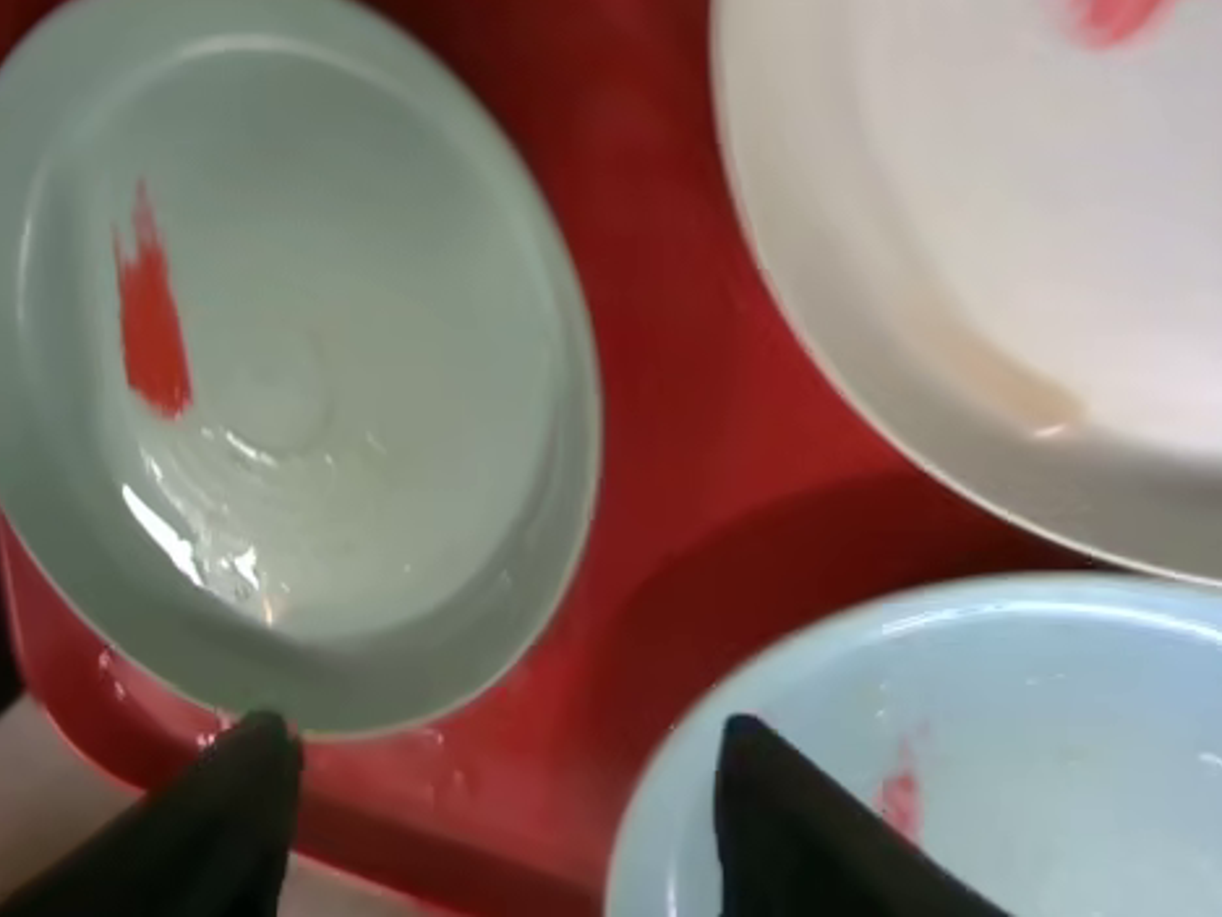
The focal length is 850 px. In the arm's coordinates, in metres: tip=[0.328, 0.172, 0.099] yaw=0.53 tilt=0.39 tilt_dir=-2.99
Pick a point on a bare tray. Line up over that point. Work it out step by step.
Bare tray: pixel (719, 523)
Going straight down, the gripper lands at: (671, 471)
Offset right in the image ≈ 0.011 m
Offset up in the image ≈ -0.010 m
Image right, in the arm's axes = (cos(yaw), sin(yaw)) = (cos(0.53), sin(0.53)) = (0.863, 0.506)
Image up, in the arm's axes = (-sin(yaw), cos(yaw)) = (-0.506, 0.863)
Move = offset right * image right + offset up * image up = 0.011 * (0.863, 0.506) + (-0.010) * (-0.506, 0.863) = (0.015, -0.003) m
Target = tip + move = (0.328, 0.172) + (0.015, -0.003) = (0.343, 0.169) m
Length of the move = sqrt(0.015^2 + (-0.003)^2) = 0.015 m
Lined up to begin with (within 0.02 m)? 0.015 < 0.02, so yes
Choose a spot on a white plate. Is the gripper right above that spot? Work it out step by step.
White plate: pixel (1030, 239)
Going straight down, the gripper lands at: (671, 471)
Offset right in the image ≈ 0.062 m
Offset up in the image ≈ 0.053 m
Image right, in the arm's axes = (cos(yaw), sin(yaw)) = (cos(0.53), sin(0.53)) = (0.863, 0.506)
Image up, in the arm's axes = (-sin(yaw), cos(yaw)) = (-0.506, 0.863)
Move = offset right * image right + offset up * image up = 0.062 * (0.863, 0.506) + 0.053 * (-0.506, 0.863) = (0.027, 0.077) m
Target = tip + move = (0.328, 0.172) + (0.027, 0.077) = (0.355, 0.249) m
Length of the move = sqrt(0.027^2 + 0.077^2) = 0.082 m
Lined up (within 0.02 m)? 0.082 >= 0.02, so no
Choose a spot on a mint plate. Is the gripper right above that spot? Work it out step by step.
Mint plate: pixel (298, 343)
Going straight down, the gripper lands at: (671, 471)
Offset right in the image ≈ -0.097 m
Offset up in the image ≈ 0.023 m
Image right, in the arm's axes = (cos(yaw), sin(yaw)) = (cos(0.53), sin(0.53)) = (0.863, 0.506)
Image up, in the arm's axes = (-sin(yaw), cos(yaw)) = (-0.506, 0.863)
Move = offset right * image right + offset up * image up = -0.097 * (0.863, 0.506) + 0.023 * (-0.506, 0.863) = (-0.095, -0.029) m
Target = tip + move = (0.328, 0.172) + (-0.095, -0.029) = (0.233, 0.143) m
Length of the move = sqrt((-0.095)^2 + (-0.029)^2) = 0.099 m
Lined up (within 0.02 m)? 0.099 >= 0.02, so no
